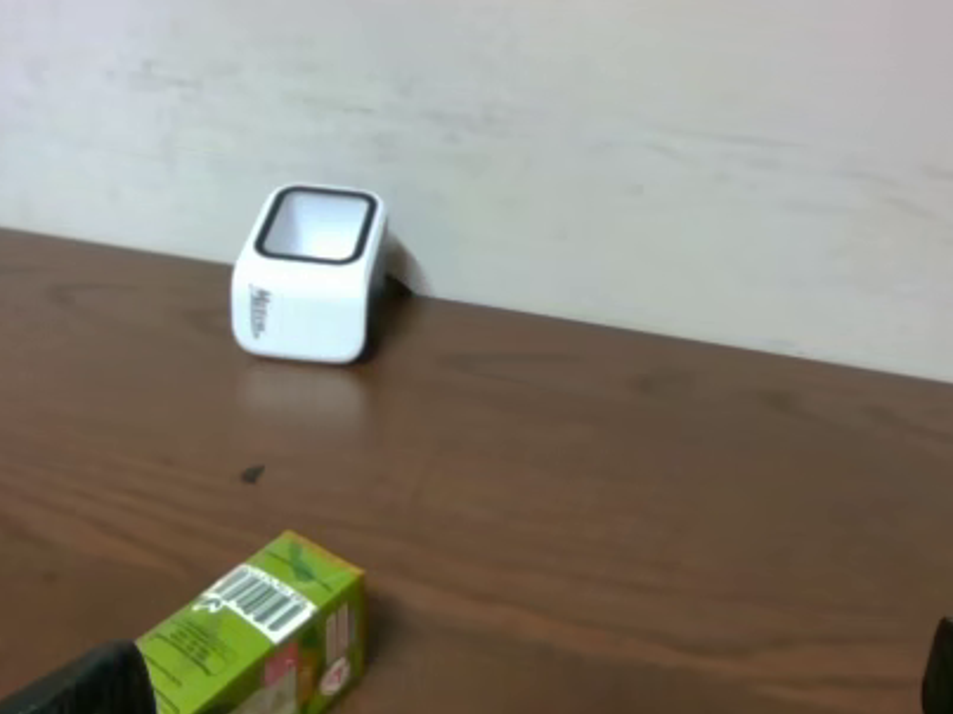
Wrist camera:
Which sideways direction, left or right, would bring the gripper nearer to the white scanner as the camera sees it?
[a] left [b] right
[a]
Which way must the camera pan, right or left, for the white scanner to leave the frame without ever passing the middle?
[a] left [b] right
[b]
